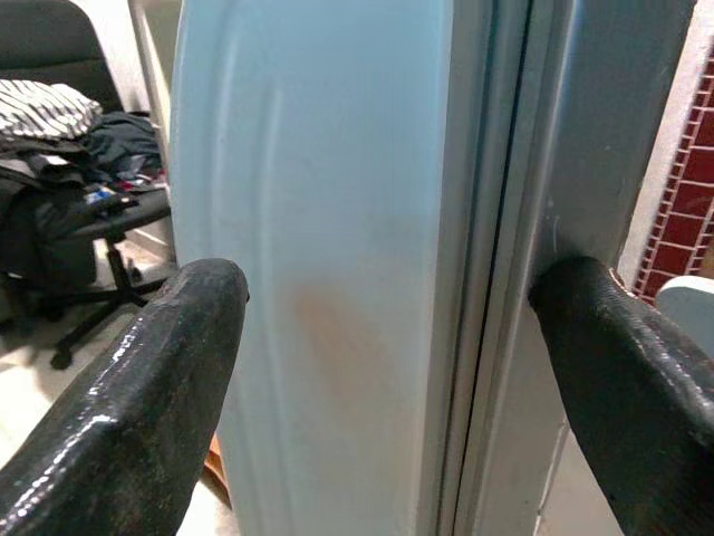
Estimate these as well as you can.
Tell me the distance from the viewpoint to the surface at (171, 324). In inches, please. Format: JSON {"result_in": 2.7}
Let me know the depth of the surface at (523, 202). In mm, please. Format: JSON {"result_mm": 88}
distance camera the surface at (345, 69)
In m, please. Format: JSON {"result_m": 0.103}
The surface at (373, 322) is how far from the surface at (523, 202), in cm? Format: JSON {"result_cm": 5.2}
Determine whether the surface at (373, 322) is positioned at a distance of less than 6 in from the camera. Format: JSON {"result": true}
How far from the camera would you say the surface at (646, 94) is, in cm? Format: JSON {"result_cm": 8.4}
